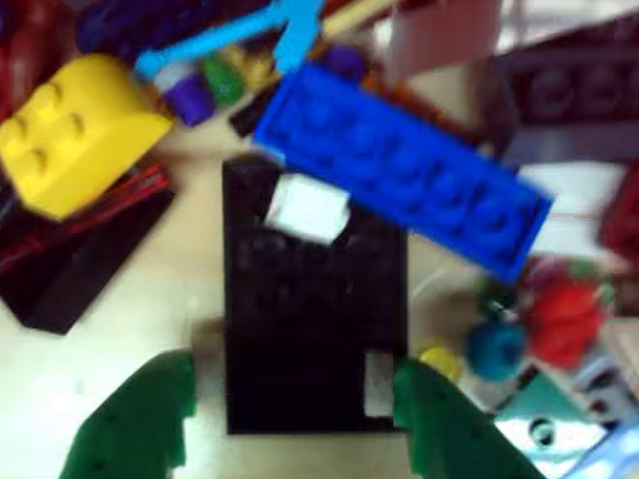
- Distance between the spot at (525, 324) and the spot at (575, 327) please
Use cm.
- About 1.1 centimetres.
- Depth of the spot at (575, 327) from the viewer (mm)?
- About 108 millimetres.
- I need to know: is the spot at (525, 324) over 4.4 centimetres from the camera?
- Yes.
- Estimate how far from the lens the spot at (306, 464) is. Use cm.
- About 11.2 centimetres.
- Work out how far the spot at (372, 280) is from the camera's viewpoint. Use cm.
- About 11.0 centimetres.
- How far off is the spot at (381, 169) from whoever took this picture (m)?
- About 0.103 metres.
